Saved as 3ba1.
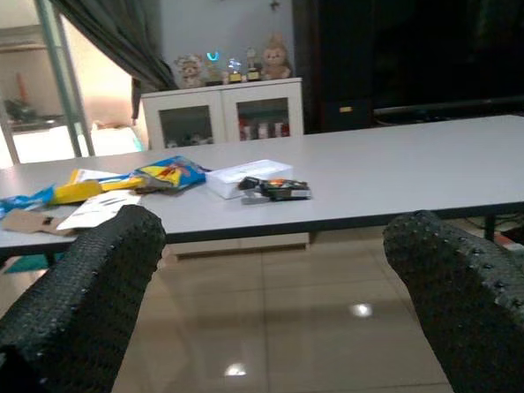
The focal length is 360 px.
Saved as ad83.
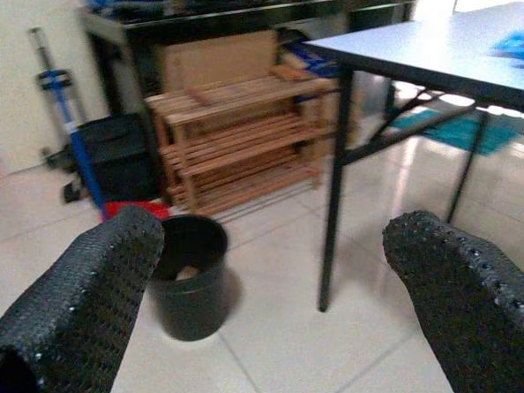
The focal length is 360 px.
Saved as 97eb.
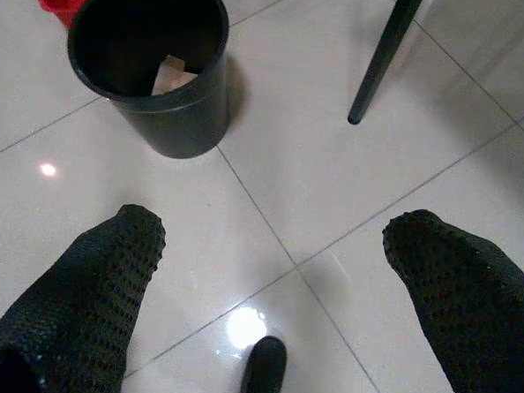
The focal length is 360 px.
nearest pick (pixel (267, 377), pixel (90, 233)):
Pixel (90, 233)
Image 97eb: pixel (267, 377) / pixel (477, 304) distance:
56.5 cm
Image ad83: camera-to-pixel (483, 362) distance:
6.8 cm
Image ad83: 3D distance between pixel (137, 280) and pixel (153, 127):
120.0 cm
